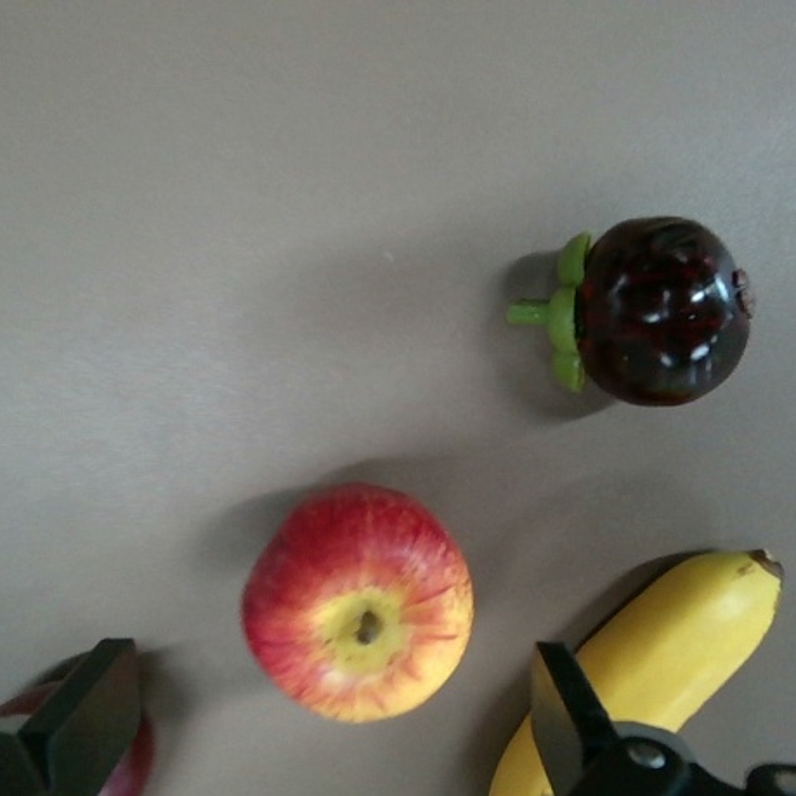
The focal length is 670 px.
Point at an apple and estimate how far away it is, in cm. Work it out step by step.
Position in the image: (358, 607)
Endpoints: (298, 700), (425, 510)
Apparent size = √((425 - 298)² + (700 - 510)²) = 229 px
Real size ≈ 6.9 cm
Distance = focal length × real size / apparent size = 670 × 6.9 / 229 = 20.2 cm
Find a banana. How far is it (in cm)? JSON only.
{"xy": [670, 649], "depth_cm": 23.3}
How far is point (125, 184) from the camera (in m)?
0.24
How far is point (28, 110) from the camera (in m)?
0.24
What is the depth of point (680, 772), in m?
0.10
